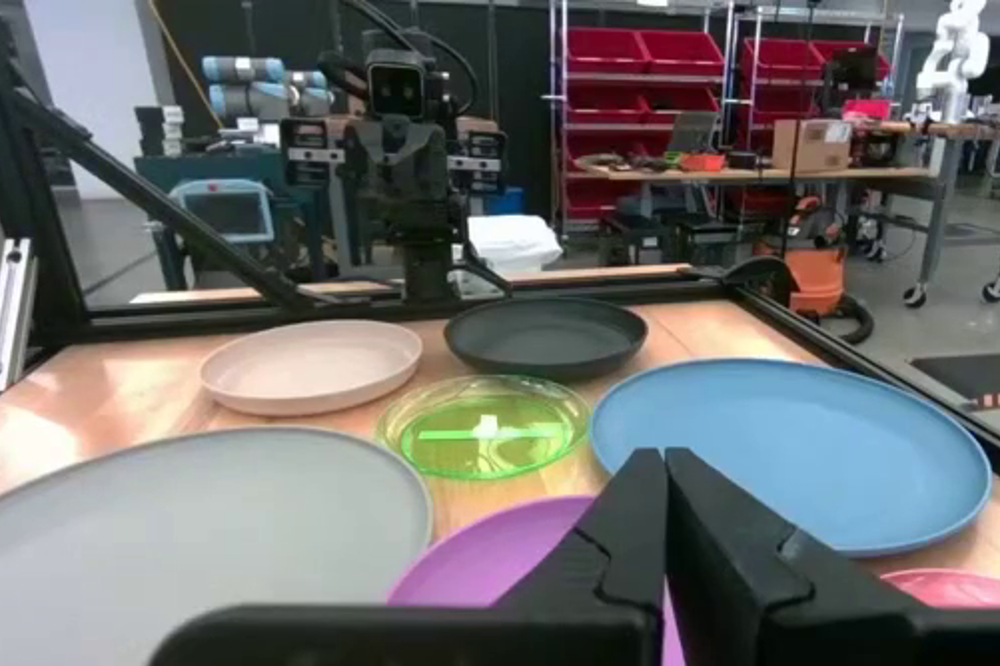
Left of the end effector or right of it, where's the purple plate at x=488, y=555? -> Left.
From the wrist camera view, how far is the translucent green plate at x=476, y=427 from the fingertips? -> 39.4 cm.
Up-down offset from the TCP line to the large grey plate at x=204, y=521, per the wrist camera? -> Down: 16.5 cm.
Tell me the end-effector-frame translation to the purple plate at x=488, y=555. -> Left: 6.7 cm / down: 15.7 cm / forward: 18.6 cm.
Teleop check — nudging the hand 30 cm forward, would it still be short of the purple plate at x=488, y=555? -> No.
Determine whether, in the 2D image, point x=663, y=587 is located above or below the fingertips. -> Below.
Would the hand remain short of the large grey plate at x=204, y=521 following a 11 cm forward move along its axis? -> Yes.
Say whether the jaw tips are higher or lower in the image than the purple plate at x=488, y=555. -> Higher.
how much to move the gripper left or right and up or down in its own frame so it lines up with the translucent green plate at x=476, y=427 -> Left: 10.1 cm / down: 16.1 cm.
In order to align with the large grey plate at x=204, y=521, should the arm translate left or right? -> Left.
